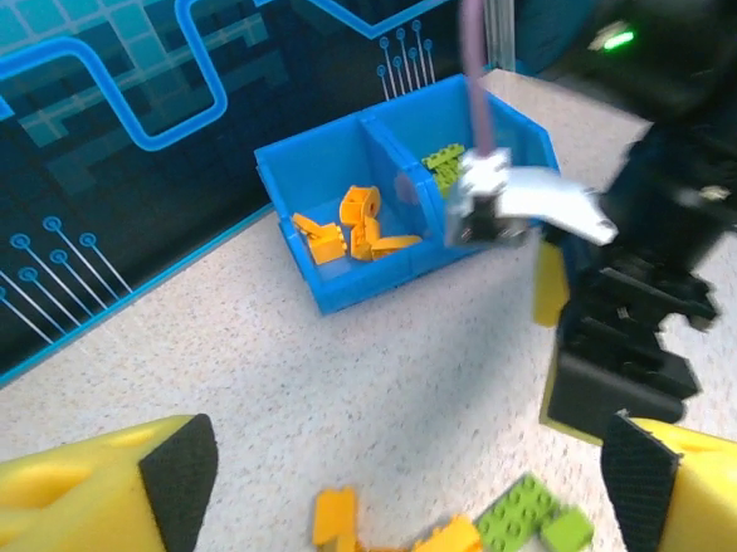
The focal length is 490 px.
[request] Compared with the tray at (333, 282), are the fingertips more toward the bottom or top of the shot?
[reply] The fingertips are nearer the bottom of the shot than the tray at (333, 282).
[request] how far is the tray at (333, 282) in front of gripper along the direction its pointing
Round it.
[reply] 0.38m ahead.
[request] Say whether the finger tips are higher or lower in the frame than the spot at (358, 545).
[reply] The finger tips are higher in the frame.
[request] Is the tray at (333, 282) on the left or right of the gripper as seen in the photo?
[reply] Left, I think.
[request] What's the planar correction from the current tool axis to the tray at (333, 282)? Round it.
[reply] Move 0.08m to the left and 0.18m down.
